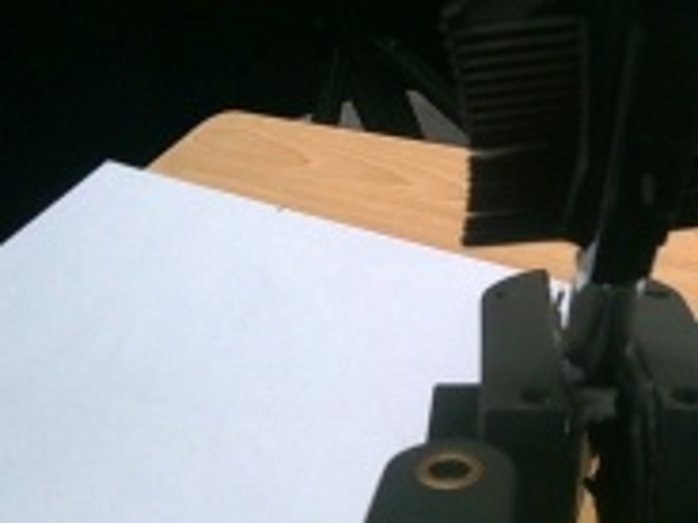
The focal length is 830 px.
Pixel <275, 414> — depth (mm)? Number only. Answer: 373
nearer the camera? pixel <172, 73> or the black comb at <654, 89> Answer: black comb at <654, 89>
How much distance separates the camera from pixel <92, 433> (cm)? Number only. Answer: 41.5
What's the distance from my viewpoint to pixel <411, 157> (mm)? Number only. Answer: 526
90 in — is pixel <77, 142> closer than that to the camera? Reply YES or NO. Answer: YES
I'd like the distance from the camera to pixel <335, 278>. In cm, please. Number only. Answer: 42.8
